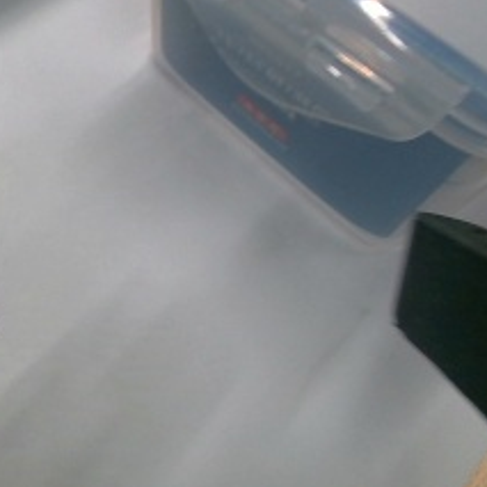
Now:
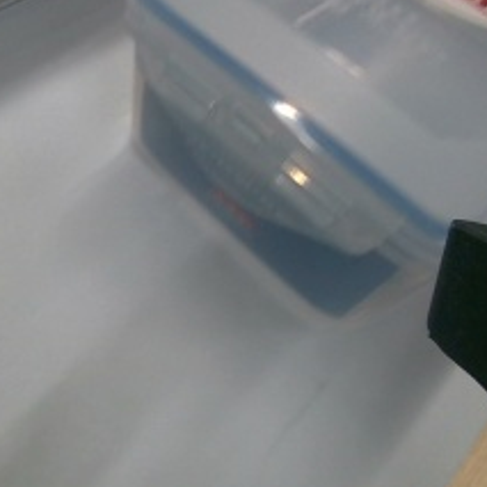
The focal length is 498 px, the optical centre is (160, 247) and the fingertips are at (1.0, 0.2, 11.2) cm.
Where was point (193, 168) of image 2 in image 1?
[218, 76]
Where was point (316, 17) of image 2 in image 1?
out of view
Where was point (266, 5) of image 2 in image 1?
out of view
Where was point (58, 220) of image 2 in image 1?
[74, 143]
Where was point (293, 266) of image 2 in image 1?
[334, 181]
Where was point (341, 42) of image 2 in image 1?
out of view
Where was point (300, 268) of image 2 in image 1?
[342, 183]
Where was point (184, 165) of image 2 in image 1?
[208, 76]
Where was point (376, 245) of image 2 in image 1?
[433, 125]
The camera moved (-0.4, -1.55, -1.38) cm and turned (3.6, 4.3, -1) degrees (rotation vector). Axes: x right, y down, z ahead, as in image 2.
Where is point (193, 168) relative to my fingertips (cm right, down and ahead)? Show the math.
Match in image 1: (218, 76)
Lens distortion: small
With the camera's turn undone = (218, 76) rotated by (-3.6, -4.3, 1) degrees = (182, 112)
Disparity in y = 112 - 168 = -56 px
Pixels from centre = 112 - 247 = -135 px
Depth = (focal length · move down - pixels from centre · move ahead) / disparity = (498 · (-1.55) - (-135) · (-1.38)) / (-56) = (-771.9 - 186.3) / (-56) = -958.2 / (-56) = 17.1 cm
Right of the camera = (x - centre x) · depth / focal length = (193 - 160) · 17.1 / 498 = 1.1 cm
Down from the camera = (y - centre y) · depth / focal length = (168 - 247) · 17.1 / 498 = -2.7 cm
From the fingertips = (right, down, depth) - fingertips = (1.1, -2.7, 17.1) - (1.0, 0.2, 11.2) = (0.1, -2.9, 5.9) cm
Is that point where the fingertips would close? no
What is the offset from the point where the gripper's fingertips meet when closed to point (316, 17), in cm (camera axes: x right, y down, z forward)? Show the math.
Match in image 1: out of view, so can't triangulate
Depth ≈ 13.6 cm
Right of the camera = (x - centre x) · depth / focal length = (316 - 160) · 13.6 / 498 = 4.3 cm
Down from the camera = (y - centre y) · depth / focal length = (17 - 247) · 13.6 / 498 = -6.3 cm
From the fingertips = (right, down, depth) - fingertips = (4.3, -6.3, 13.6) - (1.0, 0.2, 11.2) = (3.3, -6.5, 2.4) cm
Is that point where the fingertips would close? no
